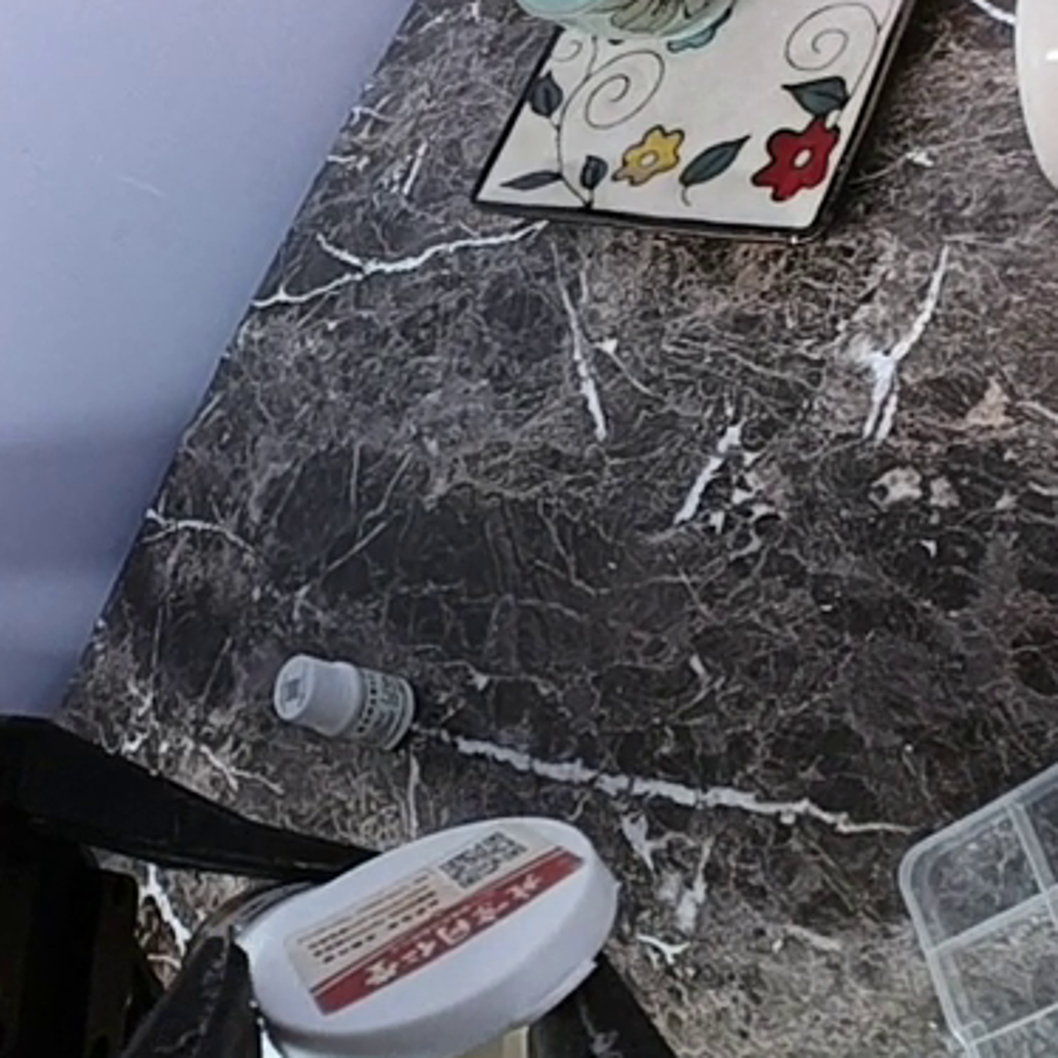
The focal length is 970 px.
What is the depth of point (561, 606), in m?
0.34
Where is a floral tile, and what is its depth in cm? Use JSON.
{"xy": [722, 128], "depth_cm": 35.6}
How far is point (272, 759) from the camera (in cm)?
43.4
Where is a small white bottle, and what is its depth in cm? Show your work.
Position in the image: (352, 702)
Opposite edges: (275, 686), (410, 715)
Size in pixels = sqrt((410 - 275)^2 + (715 - 686)^2) = 138 px
Real size ≈ 5.4 cm
Depth = focal length * real size / size in pixels = 970 * 5.4 / 138 = 38.0 cm
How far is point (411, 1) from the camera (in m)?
0.73
